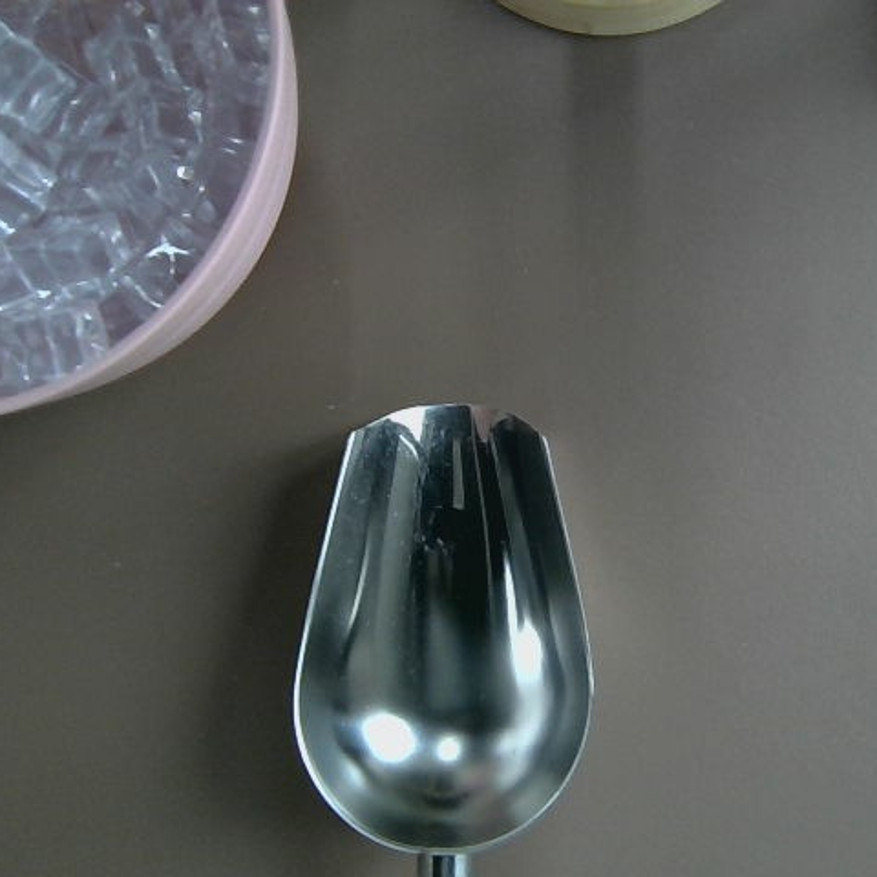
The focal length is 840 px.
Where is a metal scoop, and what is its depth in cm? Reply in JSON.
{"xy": [446, 660], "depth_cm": 32.4}
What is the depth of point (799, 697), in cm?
35.1
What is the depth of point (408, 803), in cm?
31.5
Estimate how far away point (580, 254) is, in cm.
36.0
